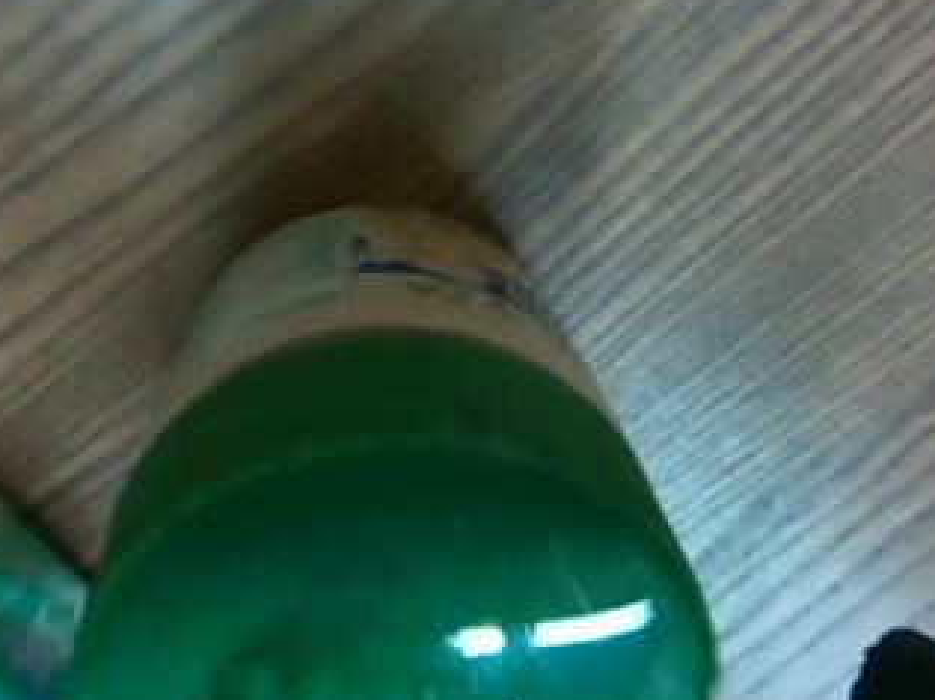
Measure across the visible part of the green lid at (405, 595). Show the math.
Physical size ≈ 6.0 cm
Edge pixels: (97, 592), (700, 598)
Apparent size = √((700 - 97)² + (598 - 592)²) = 603 px
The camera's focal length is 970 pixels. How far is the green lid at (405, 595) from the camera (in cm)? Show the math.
Depth = focal length · physical size / apparent size = 970 · 6.0 / 603 = 9.7 cm
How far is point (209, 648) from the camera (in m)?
0.09
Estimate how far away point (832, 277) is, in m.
0.17
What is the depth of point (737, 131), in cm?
16.3
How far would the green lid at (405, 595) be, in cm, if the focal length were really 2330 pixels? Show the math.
Depth = focal length · physical size / apparent size = 2330 · 6.0 / 603 = 23.2 cm
